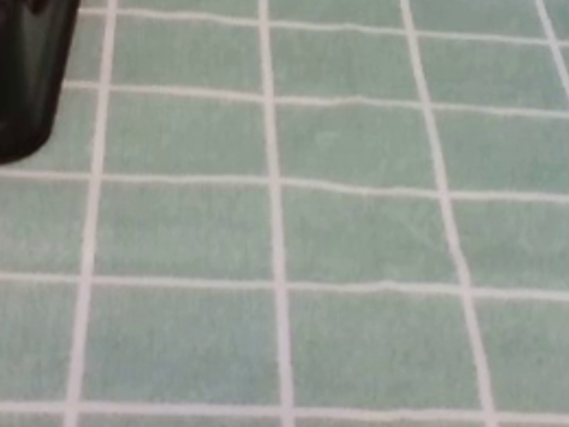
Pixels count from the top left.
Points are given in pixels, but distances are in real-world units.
1. Measure how far the spot at pixel x=469, y=404 and the spot at pixel x=294, y=244 are from each other. Say it as you would aloud.
six centimetres
2. Please report the distance between the lens and the spot at pixel x=469, y=404. Say it as you would aloud.
thirty centimetres
3. Work out how far the spot at pixel x=235, y=58 is from the camera's viewpoint. Say it as you would aloud.
thirty-eight centimetres
4. Which object has the greater depth, the spot at pixel x=163, y=104 or the spot at pixel x=357, y=408?
the spot at pixel x=163, y=104
